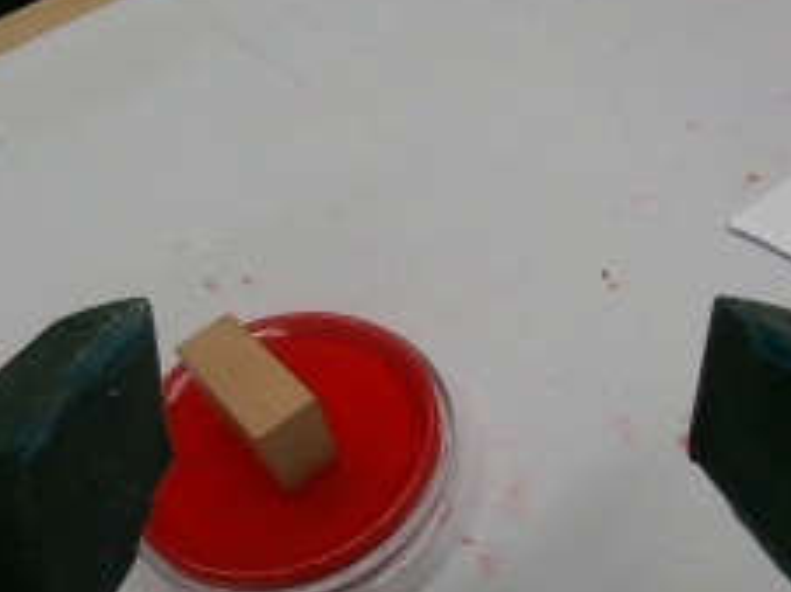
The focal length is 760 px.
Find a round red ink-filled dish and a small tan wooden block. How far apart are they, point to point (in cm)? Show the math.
Round red ink-filled dish: pixel (372, 502), depth ≈ 16.4 cm
Small tan wooden block: pixel (250, 401), depth ≈ 15.5 cm
Offset across the image ≈ 3.3 cm
Depth offset = 16.4 − 15.5 = 0.9 cm
Straight-line distance = √(offset across the image² + depth offset²) = √(3.3² + 0.9²) = 3.4 cm
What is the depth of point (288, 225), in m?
0.250
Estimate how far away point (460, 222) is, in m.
0.236
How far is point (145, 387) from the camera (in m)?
0.104
